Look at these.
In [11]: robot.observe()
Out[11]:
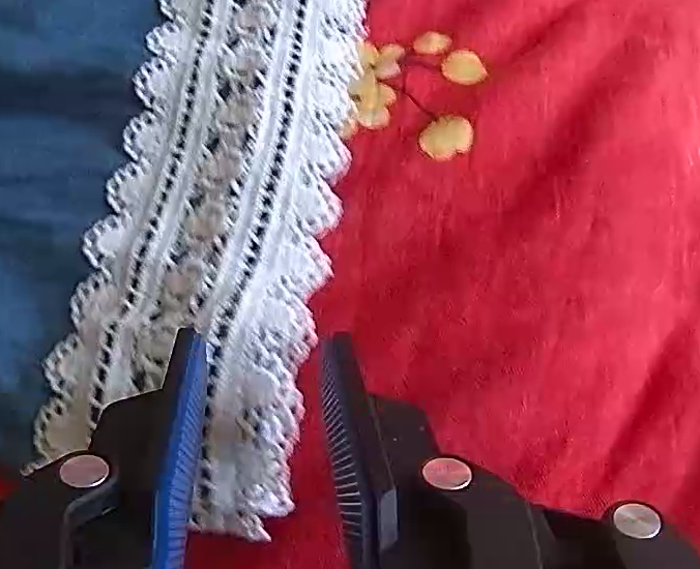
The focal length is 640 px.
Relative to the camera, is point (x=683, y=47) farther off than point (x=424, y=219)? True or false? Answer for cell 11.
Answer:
True
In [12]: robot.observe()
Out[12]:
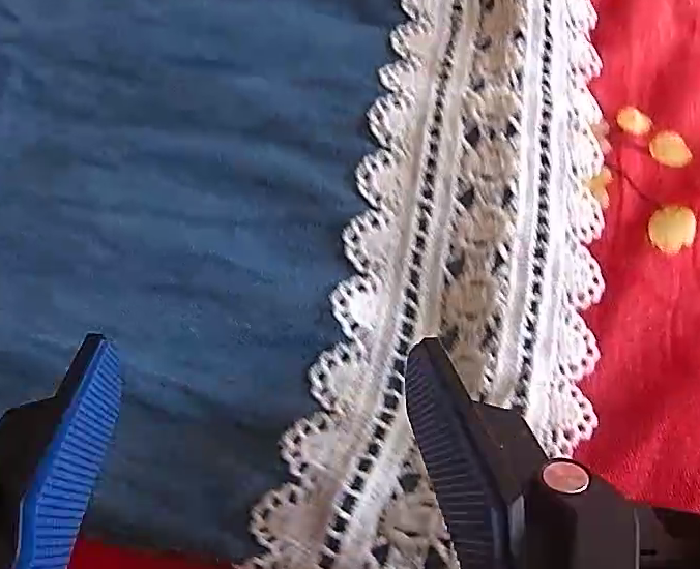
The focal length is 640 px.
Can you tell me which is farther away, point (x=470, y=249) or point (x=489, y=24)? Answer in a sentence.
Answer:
Between point (x=470, y=249) and point (x=489, y=24), the greater distance from the camera belongs to point (x=489, y=24).
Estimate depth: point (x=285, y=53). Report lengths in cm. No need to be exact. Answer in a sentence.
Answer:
From the lens, point (x=285, y=53) is about 19cm away.
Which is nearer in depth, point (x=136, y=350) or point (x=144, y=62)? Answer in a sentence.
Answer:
For point (x=136, y=350) versus point (x=144, y=62), closer to the camera is point (x=136, y=350).
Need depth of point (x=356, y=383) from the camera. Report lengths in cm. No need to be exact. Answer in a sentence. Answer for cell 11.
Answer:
Along the camera's viewing axis, point (x=356, y=383) is 11cm out.
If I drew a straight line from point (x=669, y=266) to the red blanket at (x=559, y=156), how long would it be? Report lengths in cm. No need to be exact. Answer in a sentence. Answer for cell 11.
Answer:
The Euclidean distance from point (x=669, y=266) to the red blanket at (x=559, y=156) measures 5cm.
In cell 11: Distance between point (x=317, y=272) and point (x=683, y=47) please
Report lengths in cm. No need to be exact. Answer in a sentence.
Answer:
From point (x=317, y=272) to point (x=683, y=47) it is 17cm.
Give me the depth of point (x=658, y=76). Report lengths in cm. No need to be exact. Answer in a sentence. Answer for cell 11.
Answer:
As far as I can tell, point (x=658, y=76) is 21cm from the camera.
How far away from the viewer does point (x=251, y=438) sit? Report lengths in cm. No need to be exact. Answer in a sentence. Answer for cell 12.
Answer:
The scene depth at point (x=251, y=438) is 15cm.
